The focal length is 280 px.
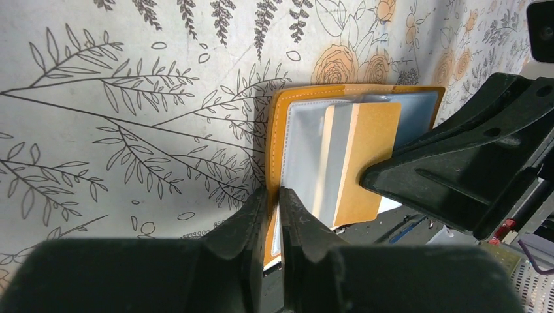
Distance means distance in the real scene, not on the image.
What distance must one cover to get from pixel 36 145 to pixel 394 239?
31.4 cm

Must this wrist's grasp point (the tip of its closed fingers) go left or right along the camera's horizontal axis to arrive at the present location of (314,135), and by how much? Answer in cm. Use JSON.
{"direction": "right", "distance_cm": 2.1}

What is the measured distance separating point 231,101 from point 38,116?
65 millimetres

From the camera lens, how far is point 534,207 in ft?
0.548

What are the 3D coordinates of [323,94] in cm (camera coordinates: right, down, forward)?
(2.3, -3.3, 14.3)

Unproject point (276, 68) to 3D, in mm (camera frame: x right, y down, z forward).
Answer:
(-1, -42, 130)

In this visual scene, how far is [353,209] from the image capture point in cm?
19.1

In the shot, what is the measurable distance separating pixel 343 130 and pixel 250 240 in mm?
98

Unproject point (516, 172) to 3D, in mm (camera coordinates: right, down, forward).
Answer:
(139, 8, 162)

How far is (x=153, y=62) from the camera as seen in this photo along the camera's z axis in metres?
0.096

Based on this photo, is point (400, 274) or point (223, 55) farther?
point (223, 55)

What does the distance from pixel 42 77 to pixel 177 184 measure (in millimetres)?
57

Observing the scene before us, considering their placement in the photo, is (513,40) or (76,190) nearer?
(76,190)

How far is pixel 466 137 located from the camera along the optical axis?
0.548 feet

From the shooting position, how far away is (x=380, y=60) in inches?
7.10

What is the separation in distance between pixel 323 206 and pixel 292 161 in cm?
4.8

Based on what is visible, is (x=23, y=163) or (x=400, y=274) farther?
(x=23, y=163)

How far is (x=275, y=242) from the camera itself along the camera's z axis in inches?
6.37

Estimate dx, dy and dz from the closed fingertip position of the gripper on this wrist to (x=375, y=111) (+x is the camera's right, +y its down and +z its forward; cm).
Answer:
(5.9, -4.7, 1.3)

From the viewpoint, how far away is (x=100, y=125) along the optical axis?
9.2cm

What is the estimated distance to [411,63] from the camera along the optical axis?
0.675 ft

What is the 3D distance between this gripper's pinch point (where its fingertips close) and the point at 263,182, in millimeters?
9

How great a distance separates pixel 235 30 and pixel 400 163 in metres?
0.122

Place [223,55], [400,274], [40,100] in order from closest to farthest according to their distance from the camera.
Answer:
1. [400,274]
2. [40,100]
3. [223,55]

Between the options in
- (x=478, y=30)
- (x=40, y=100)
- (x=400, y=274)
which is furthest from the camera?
(x=478, y=30)

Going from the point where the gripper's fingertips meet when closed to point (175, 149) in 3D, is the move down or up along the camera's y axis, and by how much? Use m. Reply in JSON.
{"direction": "up", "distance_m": 0.023}

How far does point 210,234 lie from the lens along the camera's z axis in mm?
86
